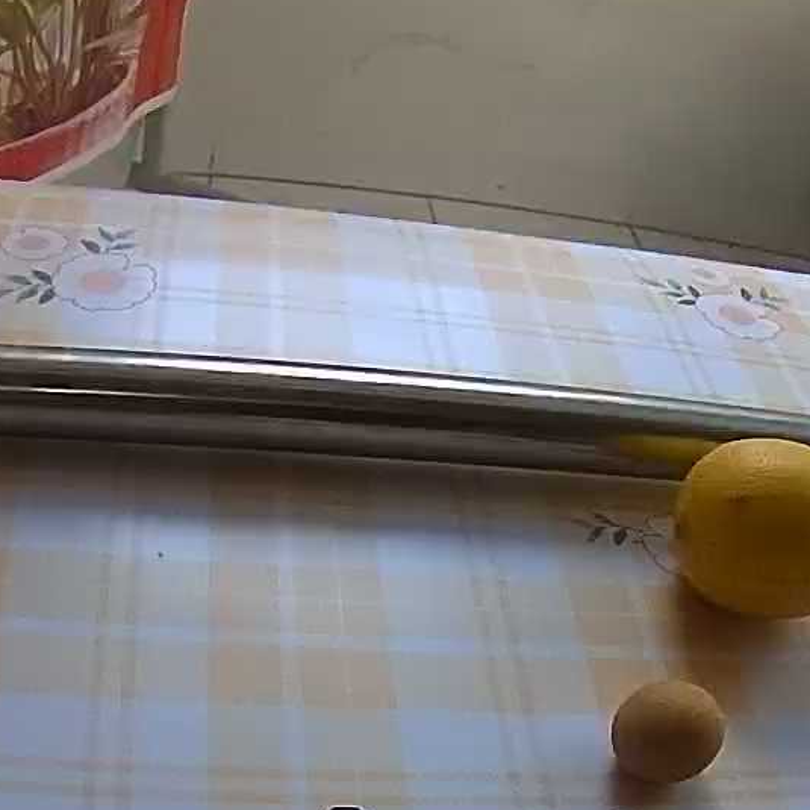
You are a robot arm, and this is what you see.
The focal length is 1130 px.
The z-distance from the camera to the small brown round fruit seen at (669, 724) is 282 mm.
The small brown round fruit seen at (669, 724) has a width of 30 mm.
The estimated depth of the yellow fruit seen at (771, 520) from the camera is 314 mm.
